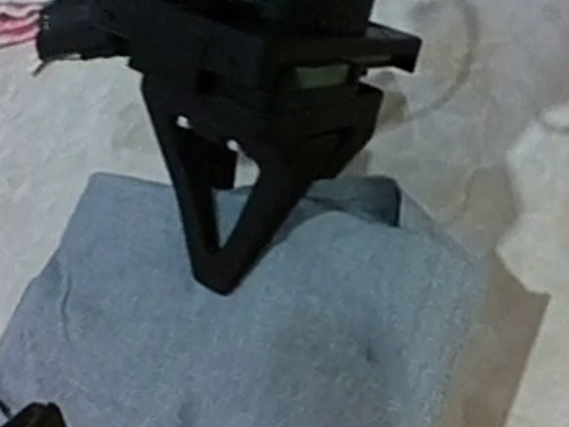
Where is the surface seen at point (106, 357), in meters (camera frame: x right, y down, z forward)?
(-0.072, 0.060, 0.260)

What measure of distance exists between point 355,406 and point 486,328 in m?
0.057

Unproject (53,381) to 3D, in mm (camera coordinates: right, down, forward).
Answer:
(-98, 74, 269)

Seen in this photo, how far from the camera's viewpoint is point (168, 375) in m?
0.241

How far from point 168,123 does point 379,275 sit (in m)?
0.083

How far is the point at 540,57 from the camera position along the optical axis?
0.853 ft

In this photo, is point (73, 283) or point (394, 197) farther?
point (73, 283)

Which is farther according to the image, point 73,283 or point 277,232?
point 73,283

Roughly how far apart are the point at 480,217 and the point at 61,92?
0.311m

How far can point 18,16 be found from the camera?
0.487 m

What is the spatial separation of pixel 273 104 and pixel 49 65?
1.162ft

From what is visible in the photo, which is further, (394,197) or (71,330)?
(71,330)

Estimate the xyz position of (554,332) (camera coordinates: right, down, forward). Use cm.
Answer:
(9.0, 4.2, 21.0)

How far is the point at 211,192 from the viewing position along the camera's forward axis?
229mm

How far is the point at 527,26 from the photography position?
271 mm

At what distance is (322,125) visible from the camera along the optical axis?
187mm

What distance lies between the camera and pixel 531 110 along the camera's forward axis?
252 mm

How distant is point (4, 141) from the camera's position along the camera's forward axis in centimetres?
44.6

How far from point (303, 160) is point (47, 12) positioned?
0.409 feet

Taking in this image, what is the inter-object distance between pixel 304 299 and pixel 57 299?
0.130 metres

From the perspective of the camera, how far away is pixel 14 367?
28.4 cm

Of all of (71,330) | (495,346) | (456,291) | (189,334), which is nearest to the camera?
(456,291)

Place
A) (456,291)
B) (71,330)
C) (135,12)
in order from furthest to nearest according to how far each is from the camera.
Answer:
(71,330) → (456,291) → (135,12)
